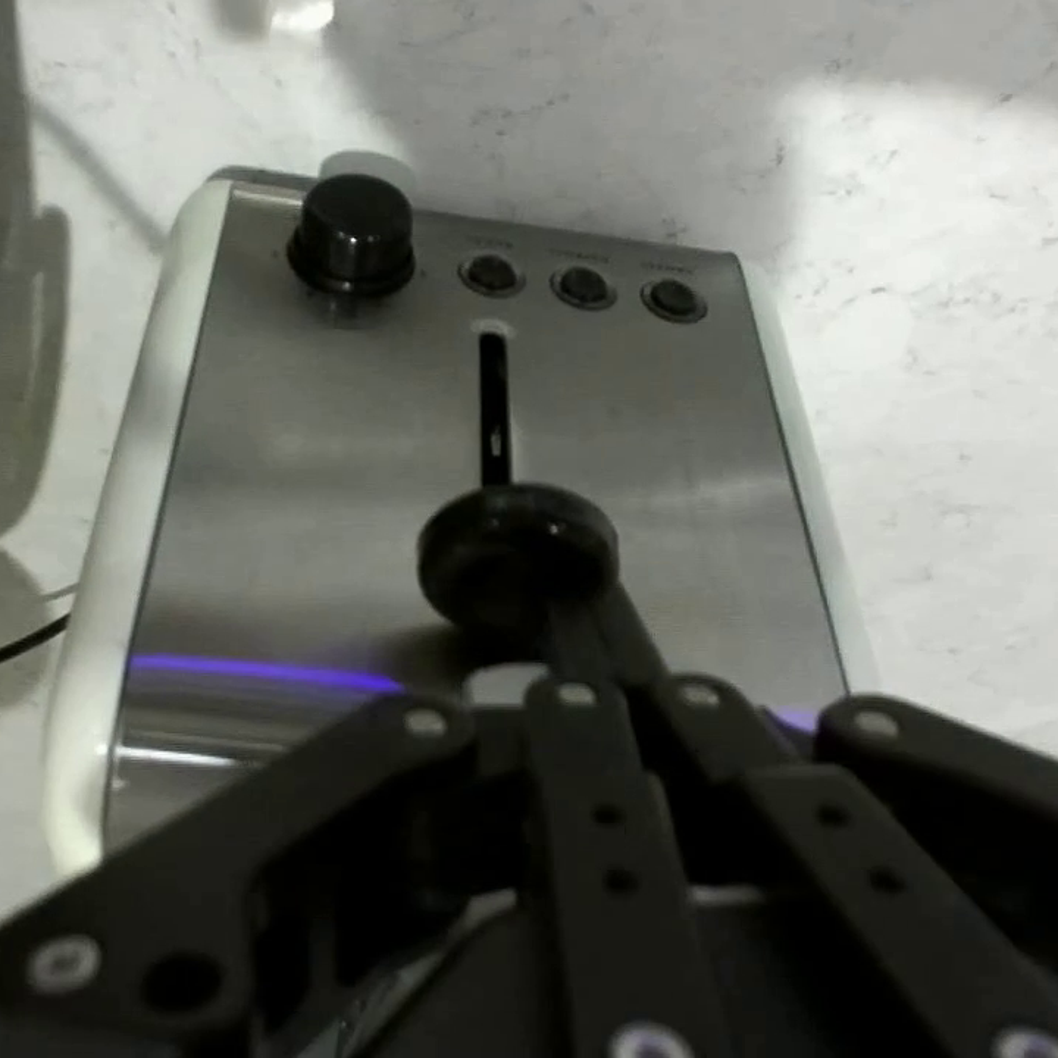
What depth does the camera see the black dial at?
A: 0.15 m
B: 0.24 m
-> B
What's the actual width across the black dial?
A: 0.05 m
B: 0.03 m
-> B
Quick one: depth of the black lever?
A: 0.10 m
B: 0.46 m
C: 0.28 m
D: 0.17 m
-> D
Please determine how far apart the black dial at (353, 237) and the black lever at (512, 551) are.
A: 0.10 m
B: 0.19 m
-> A
